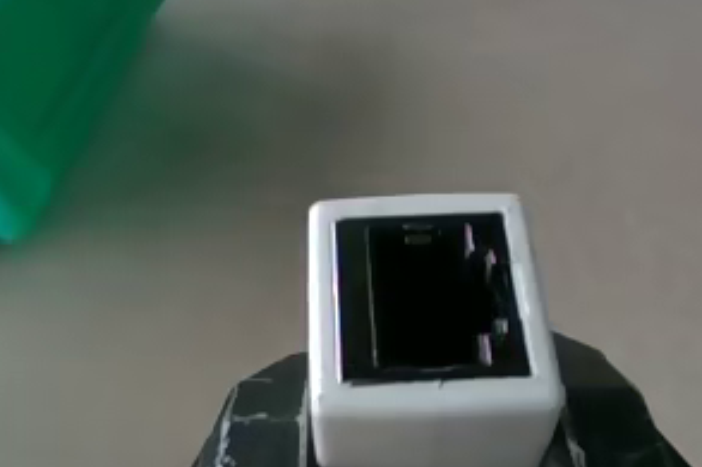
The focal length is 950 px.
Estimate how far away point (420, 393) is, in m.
0.07
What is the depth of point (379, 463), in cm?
7.2
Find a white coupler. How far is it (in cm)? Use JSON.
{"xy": [420, 322], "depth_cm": 8.4}
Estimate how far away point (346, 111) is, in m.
0.21
